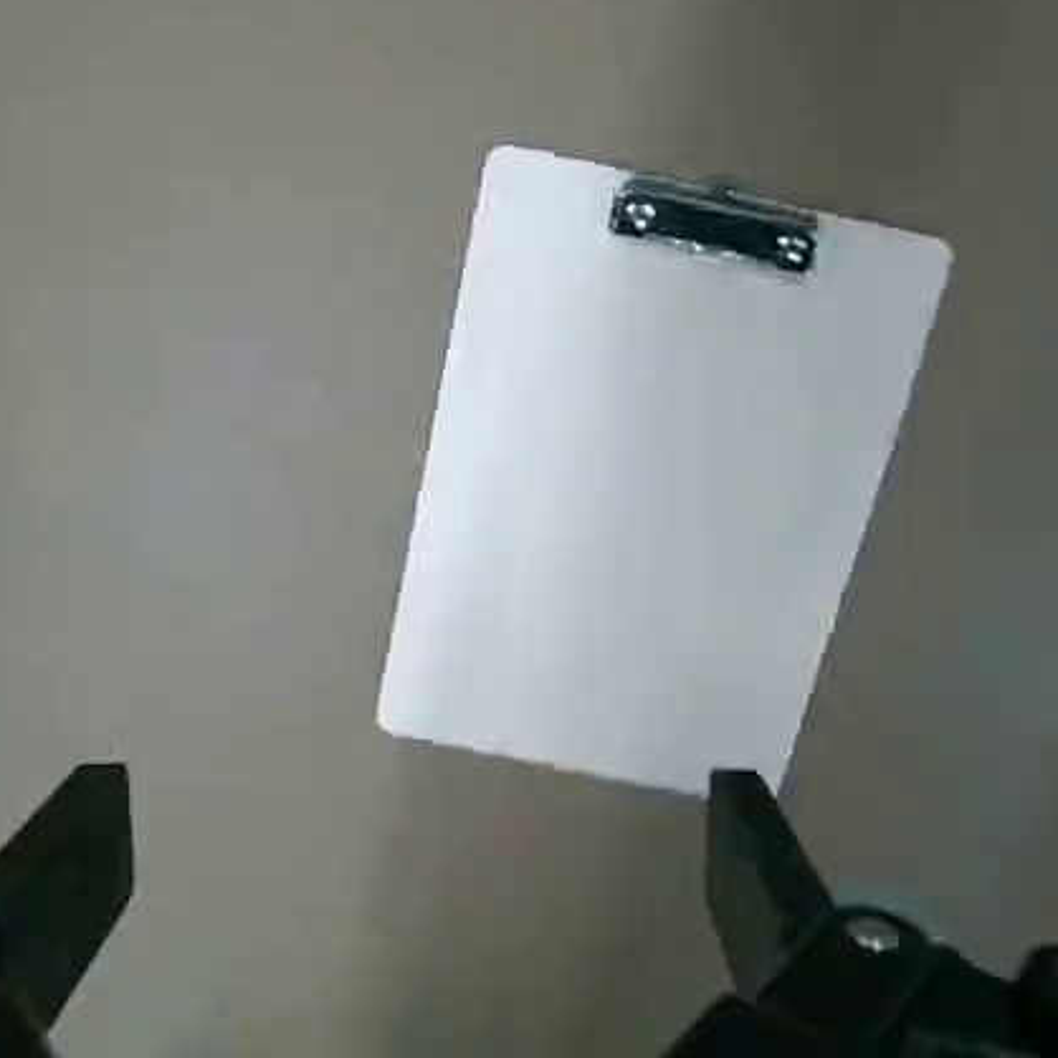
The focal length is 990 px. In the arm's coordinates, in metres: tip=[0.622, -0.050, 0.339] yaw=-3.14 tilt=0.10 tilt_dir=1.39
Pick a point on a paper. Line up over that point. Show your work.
Paper: pixel (664, 499)
Going straight down, the gripper lands at: (484, 415)
Gap right in the picture: about 0.091 m
Gap up in the picture: about -0.043 m
Picture right, in the arm's axes = (cos(yaw), sin(yaw)) = (cos(-3.14), sin(-3.14)) = (-1.000, -0.002)
Picture up, in the arm's axes = (-sin(yaw), cos(yaw)) = (0.002, -1.000)
Move = gap right * picture right + gap up * picture up = 0.091 * (-1.000, -0.002) + (-0.043) * (0.002, -1.000) = (-0.091, 0.043) m
Target = tip + move = (0.622, -0.050) + (-0.091, 0.043) = (0.531, -0.007) m
Length of the move = sqrt((-0.091)^2 + 0.043^2) = 0.101 m
Lined up to begin with (within 0.02 m)? 0.101 >= 0.02, so no
